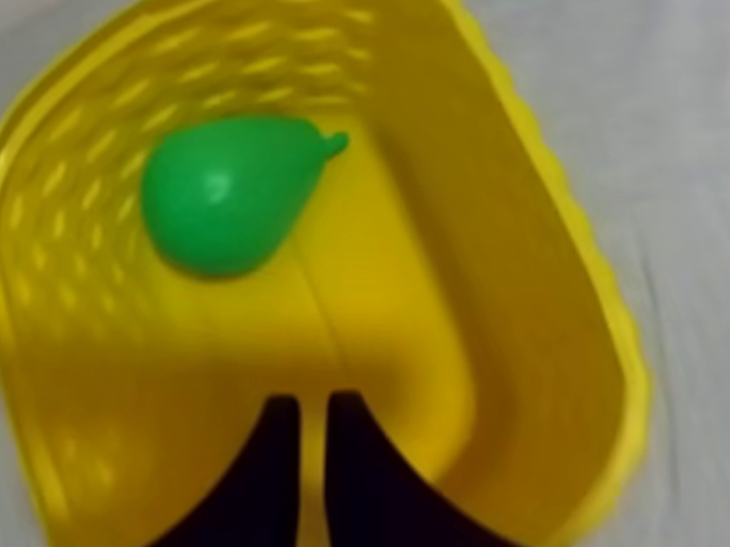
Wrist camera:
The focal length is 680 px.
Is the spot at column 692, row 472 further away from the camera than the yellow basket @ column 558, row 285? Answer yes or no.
Yes.
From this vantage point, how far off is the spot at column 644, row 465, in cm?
27.1 centimeters.
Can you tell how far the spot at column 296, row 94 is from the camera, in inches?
11.3 inches.
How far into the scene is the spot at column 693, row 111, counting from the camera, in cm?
29.8 centimeters.
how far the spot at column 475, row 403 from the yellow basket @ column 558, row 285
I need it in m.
0.108 meters.
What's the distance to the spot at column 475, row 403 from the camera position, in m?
0.290 meters.
